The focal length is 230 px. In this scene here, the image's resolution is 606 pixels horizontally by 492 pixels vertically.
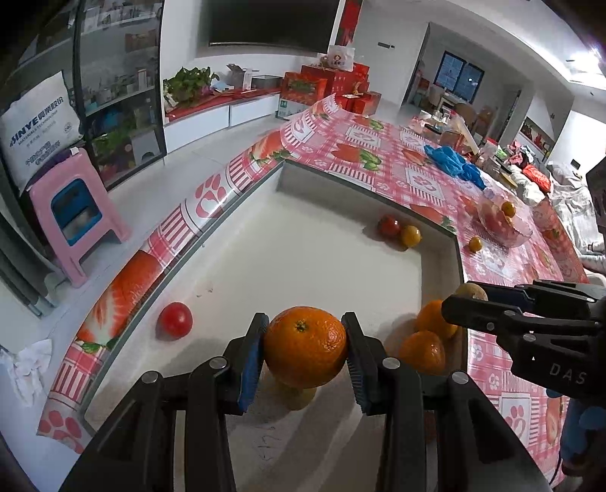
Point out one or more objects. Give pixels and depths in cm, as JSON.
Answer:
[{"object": "white tray", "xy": [288, 265], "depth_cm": 19.6}]

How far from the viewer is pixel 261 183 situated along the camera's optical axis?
0.693 ft

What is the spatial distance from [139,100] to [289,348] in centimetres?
143.4

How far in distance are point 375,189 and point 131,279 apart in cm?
30.5

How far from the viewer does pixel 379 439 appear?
0.380 ft

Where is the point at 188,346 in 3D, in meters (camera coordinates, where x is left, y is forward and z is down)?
(0.079, 0.136, 0.059)

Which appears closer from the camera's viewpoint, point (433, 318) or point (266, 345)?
point (266, 345)

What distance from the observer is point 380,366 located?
7.6cm

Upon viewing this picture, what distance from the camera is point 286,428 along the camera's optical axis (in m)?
0.115

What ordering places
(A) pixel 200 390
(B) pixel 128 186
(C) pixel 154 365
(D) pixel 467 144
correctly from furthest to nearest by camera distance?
(B) pixel 128 186 > (D) pixel 467 144 > (C) pixel 154 365 > (A) pixel 200 390

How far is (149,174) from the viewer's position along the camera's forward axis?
109.3cm

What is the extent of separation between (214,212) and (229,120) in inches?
65.39

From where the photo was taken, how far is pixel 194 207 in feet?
0.604

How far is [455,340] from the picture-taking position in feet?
0.495

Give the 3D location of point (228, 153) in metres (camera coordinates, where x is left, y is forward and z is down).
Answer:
(0.497, 1.350, -0.687)

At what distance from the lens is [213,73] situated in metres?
1.198

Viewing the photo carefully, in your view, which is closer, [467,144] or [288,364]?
[288,364]

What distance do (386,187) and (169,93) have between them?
1.571m
